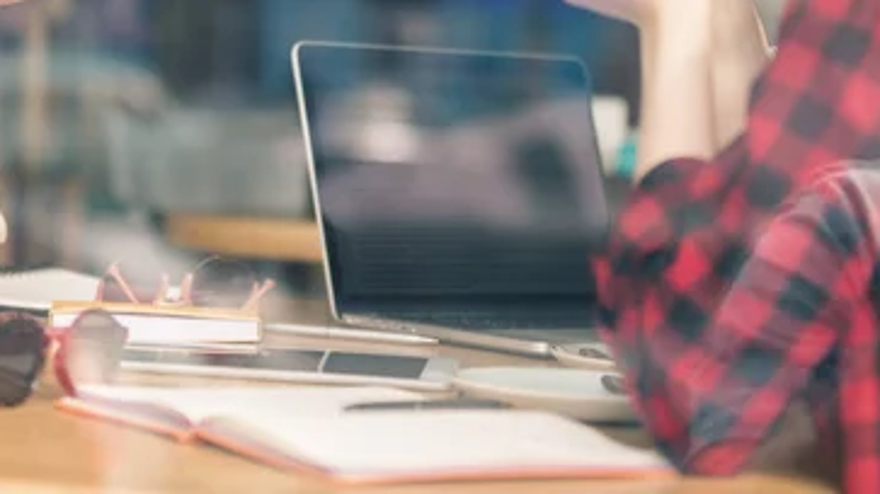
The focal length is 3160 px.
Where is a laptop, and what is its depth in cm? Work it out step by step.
Location: (454, 192)
Edges: (313, 42), (600, 349)
Size in the image = √((600 - 313)² + (349 - 42)²) = 420 px
Real size ≈ 28.7 cm
Depth = focal length · real size / size in the image = 3160 · 28.7 / 420 = 215.9 cm
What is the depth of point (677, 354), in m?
1.449
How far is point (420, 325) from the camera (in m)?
1.944
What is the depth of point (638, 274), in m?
1.461
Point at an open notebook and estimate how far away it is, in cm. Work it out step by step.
Location: (372, 432)
Edges: (61, 403), (667, 466)
Size in the image = √((667 - 61)² + (466 - 403)²) = 609 px
Real size ≈ 27.5 cm
Depth = focal length · real size / size in the image = 3160 · 27.5 / 609 = 142.7 cm
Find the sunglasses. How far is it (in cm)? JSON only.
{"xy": [15, 354], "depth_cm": 152.6}
